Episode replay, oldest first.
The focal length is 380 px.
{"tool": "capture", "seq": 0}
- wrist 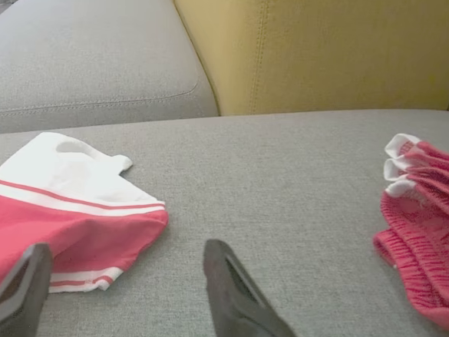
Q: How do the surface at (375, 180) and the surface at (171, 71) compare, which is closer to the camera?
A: surface at (375, 180)
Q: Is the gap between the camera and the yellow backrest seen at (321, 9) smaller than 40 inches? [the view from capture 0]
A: yes
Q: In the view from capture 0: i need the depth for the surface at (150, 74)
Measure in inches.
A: 25.0
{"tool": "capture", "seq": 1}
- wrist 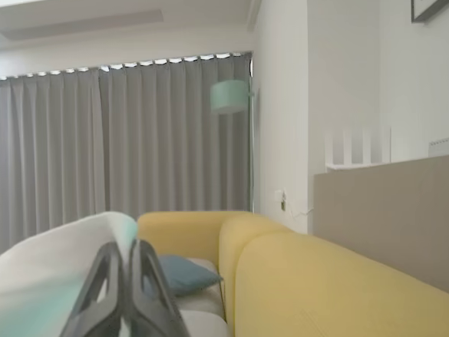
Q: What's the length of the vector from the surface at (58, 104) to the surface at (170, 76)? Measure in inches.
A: 46.1
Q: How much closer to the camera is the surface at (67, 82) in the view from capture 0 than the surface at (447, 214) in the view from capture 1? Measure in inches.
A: 6.8
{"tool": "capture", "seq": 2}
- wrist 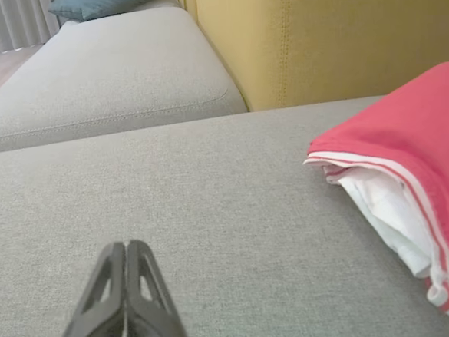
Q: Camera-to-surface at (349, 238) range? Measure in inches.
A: 10.6
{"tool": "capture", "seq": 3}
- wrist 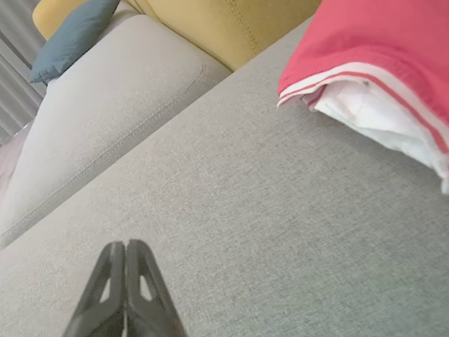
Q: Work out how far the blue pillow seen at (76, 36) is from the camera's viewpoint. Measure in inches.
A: 63.3
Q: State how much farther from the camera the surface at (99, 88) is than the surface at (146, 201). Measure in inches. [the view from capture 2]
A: 15.4
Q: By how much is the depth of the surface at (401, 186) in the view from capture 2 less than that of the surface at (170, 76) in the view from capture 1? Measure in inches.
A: 141.4
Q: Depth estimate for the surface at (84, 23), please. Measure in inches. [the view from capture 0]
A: 33.7
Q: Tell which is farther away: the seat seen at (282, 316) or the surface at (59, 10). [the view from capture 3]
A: surface at (59, 10)
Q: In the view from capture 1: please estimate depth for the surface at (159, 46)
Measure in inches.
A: 150.6
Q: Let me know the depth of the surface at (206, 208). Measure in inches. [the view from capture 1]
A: 147.0
